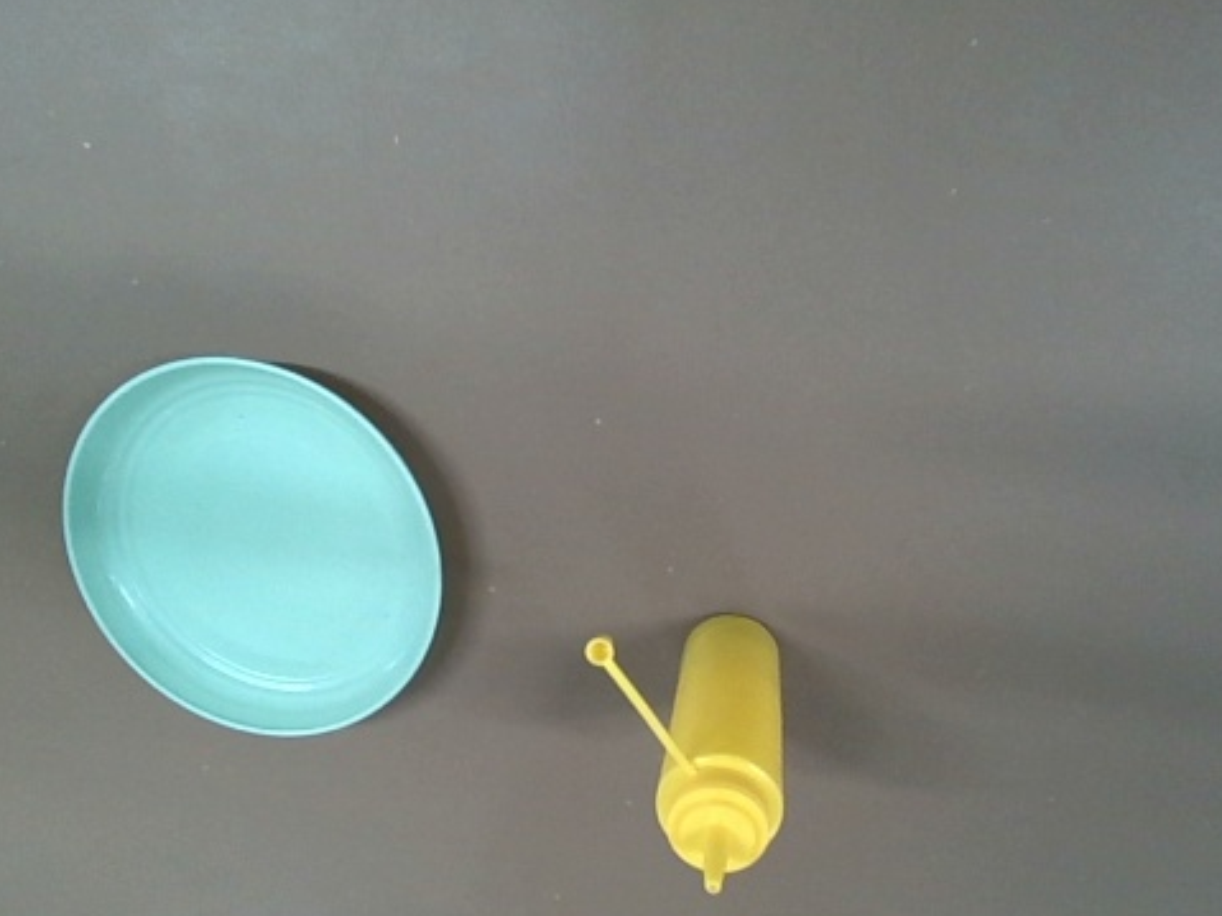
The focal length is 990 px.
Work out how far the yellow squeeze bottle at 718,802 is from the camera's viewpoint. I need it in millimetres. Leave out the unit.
359
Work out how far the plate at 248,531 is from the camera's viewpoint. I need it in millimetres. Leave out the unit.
504
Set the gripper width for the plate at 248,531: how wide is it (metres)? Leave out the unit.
0.198
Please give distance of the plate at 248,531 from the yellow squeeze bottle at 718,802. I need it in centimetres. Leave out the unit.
28.7
